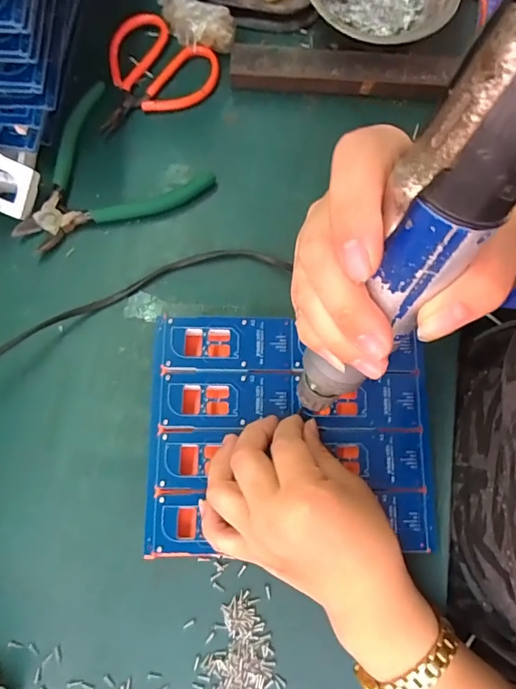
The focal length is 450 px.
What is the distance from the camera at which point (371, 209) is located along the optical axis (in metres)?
0.15

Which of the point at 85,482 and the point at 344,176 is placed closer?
the point at 344,176

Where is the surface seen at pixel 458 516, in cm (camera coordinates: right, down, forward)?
(14.0, 12.1, 29.5)

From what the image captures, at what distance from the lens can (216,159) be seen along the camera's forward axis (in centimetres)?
39.9

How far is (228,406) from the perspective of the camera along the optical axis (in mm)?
311

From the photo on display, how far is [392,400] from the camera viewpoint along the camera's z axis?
1.017ft

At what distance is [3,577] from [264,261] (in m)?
0.29

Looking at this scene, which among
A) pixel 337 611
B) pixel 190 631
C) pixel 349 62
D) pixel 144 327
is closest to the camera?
pixel 337 611

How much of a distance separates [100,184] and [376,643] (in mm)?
379

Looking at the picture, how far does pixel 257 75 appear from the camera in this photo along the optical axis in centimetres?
40.8

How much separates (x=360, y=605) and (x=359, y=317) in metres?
0.16

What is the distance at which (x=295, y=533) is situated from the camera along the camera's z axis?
22.7 cm

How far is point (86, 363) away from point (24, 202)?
0.13 m

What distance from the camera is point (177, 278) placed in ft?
1.19

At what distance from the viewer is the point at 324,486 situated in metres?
0.23

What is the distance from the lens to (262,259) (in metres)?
0.37

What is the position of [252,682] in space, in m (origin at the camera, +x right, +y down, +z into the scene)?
(-0.004, 0.218, 0.270)

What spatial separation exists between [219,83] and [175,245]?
159 millimetres

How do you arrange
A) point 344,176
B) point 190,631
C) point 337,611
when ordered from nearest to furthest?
1. point 344,176
2. point 337,611
3. point 190,631

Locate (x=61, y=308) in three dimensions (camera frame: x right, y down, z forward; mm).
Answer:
(-141, -23, 349)

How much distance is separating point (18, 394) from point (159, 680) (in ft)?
0.71

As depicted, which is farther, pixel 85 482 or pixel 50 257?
pixel 50 257

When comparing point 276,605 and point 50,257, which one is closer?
point 276,605
